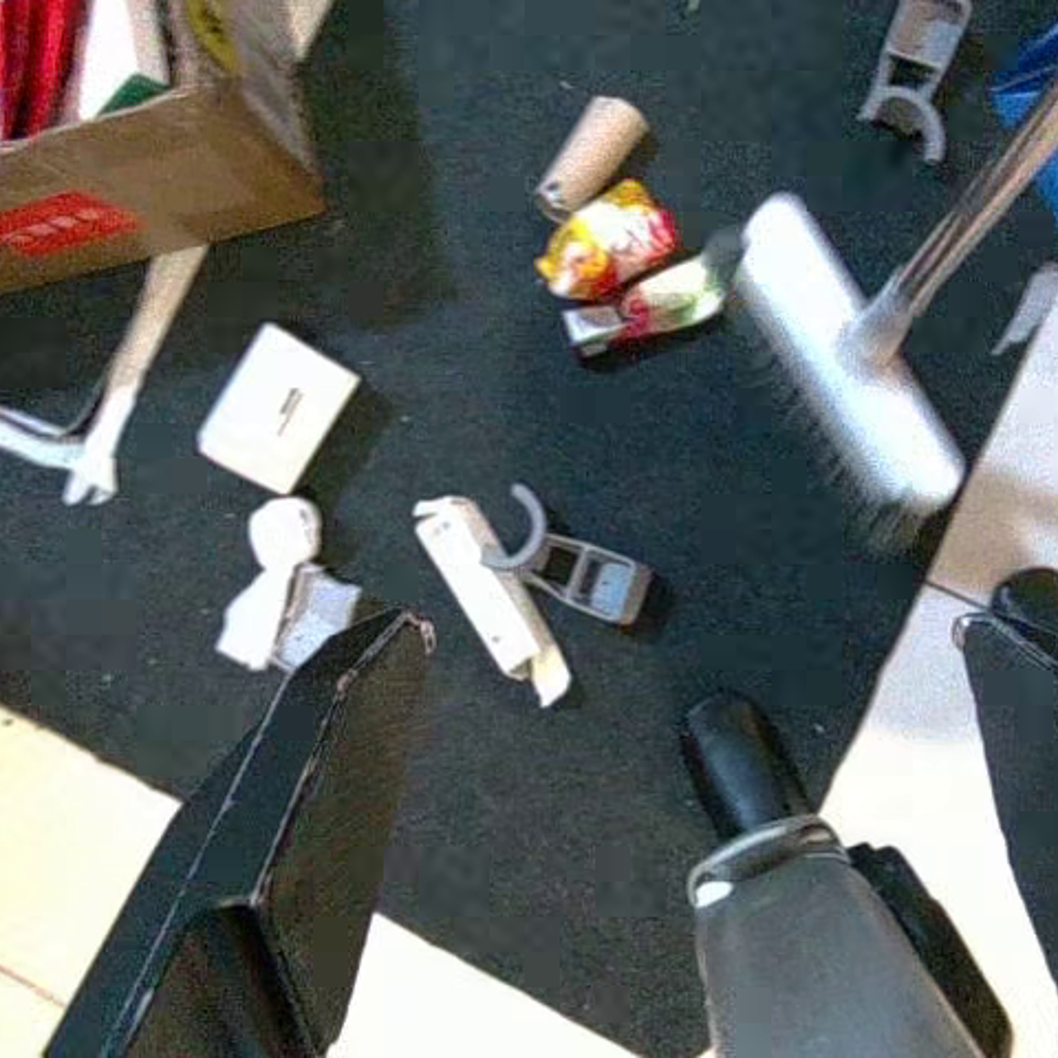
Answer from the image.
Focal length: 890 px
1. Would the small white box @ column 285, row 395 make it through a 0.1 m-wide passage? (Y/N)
Y
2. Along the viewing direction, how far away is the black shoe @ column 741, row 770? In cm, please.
roughly 63.3 cm
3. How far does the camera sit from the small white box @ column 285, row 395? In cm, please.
roughly 63.6 cm
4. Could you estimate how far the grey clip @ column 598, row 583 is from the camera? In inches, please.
roughly 25.3 in
